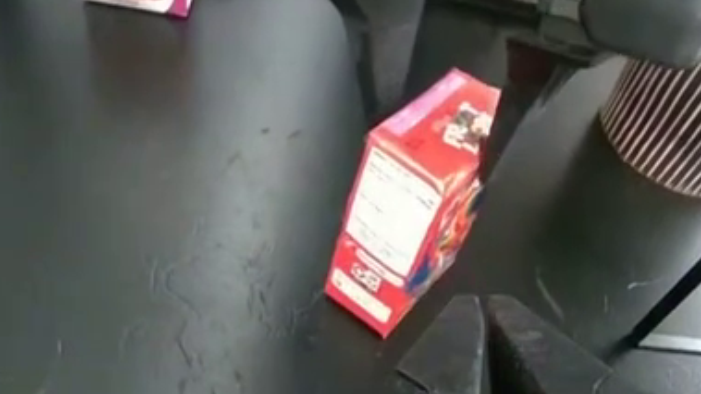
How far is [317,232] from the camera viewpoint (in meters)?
0.361

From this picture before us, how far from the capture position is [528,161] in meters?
0.433

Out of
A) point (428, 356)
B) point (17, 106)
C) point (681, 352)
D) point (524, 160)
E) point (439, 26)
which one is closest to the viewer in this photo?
point (428, 356)

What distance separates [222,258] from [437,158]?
15.0cm

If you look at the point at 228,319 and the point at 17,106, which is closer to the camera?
the point at 228,319

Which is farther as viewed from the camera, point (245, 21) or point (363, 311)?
point (245, 21)

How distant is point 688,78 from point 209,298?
333 millimetres

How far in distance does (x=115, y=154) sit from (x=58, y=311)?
0.107m

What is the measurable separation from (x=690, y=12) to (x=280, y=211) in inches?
9.98

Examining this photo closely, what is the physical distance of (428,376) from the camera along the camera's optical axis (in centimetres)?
7.3

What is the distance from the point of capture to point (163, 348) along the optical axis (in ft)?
0.986

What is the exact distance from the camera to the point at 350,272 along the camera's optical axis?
0.304 m

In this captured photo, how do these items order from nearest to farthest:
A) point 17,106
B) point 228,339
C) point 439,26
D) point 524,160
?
point 228,339
point 17,106
point 524,160
point 439,26

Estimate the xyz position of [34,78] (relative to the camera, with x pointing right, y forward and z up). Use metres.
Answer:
(-0.195, 0.412, 0.073)

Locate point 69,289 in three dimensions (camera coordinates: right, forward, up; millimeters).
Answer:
(-136, 315, -46)

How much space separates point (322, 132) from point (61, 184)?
157 mm

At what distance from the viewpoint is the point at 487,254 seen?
369 mm

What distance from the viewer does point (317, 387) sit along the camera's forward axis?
0.972 feet

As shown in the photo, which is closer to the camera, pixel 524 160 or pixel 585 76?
pixel 524 160

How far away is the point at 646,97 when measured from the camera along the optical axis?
42.0 cm

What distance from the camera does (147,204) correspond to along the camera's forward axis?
0.357 meters

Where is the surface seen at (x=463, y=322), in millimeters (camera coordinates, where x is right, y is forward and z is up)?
(17, 90, -19)

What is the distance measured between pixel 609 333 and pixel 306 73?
280 millimetres
